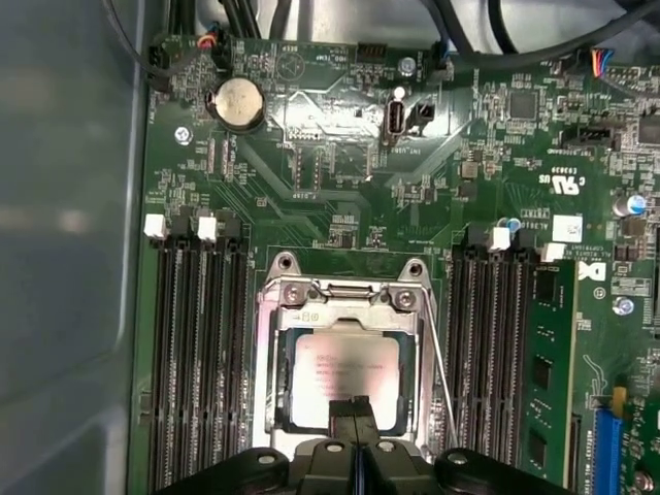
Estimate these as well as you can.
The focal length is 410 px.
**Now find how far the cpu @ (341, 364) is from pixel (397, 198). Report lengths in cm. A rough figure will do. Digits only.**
7

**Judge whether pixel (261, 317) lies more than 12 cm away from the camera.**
Yes.

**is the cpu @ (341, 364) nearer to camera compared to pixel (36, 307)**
No.

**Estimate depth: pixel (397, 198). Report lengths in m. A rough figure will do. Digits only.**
0.18

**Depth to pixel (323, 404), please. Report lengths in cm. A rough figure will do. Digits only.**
17

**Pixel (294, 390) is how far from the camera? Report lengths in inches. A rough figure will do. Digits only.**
7

